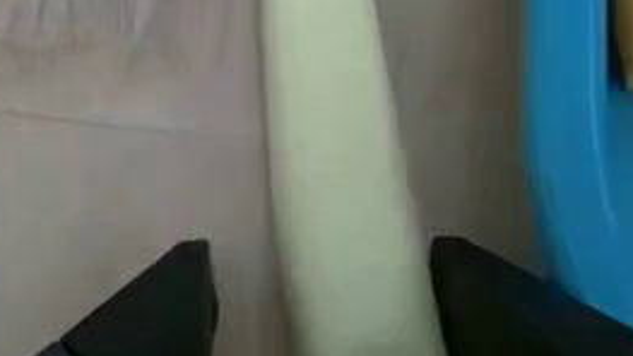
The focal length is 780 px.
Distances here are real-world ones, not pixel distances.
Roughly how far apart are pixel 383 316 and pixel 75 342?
0.041 m

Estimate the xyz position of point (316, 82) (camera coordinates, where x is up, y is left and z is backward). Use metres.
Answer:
(0.013, 0.000, -0.108)

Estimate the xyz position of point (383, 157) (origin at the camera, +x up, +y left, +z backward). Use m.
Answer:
(0.003, -0.009, -0.107)

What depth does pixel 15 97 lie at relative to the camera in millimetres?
108

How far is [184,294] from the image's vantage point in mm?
88

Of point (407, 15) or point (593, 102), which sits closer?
point (593, 102)

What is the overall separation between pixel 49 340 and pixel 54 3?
0.161 ft

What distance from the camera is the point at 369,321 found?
0.100 metres

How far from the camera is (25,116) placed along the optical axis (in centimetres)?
10.8

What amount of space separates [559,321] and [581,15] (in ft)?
0.130

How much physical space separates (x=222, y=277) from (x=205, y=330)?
0.012 metres

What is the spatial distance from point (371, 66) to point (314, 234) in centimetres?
2.5

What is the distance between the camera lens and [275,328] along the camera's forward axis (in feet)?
0.347

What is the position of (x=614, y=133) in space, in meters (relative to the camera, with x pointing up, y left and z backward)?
(0.007, -0.043, -0.119)

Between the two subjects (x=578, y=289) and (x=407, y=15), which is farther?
(x=407, y=15)

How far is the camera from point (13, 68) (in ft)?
0.359

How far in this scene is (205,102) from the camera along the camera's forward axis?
0.371 ft

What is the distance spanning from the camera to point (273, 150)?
10.9 cm

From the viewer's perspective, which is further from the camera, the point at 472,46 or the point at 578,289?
the point at 472,46

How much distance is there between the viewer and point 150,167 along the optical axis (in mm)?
110
